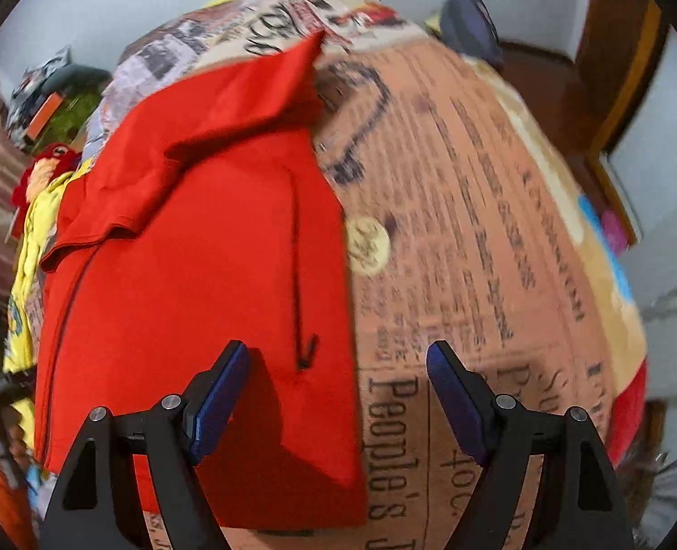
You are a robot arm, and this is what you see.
**Say the depth of the point at (163, 381). In millimeters, please. Digits only.**
112

**Compute the depth of the point at (123, 275) in camera coordinates. In millimeters, please. Digits only.**
144

**Depth comparison between the point at (339, 333) and the point at (198, 394): which is farther?**
point at (339, 333)

**How far is the point at (257, 354) from me, looking through this camera in millimeters? Digits only.**
121

**Camera distance of the point at (139, 74) in millimeters? Digits only.**
399

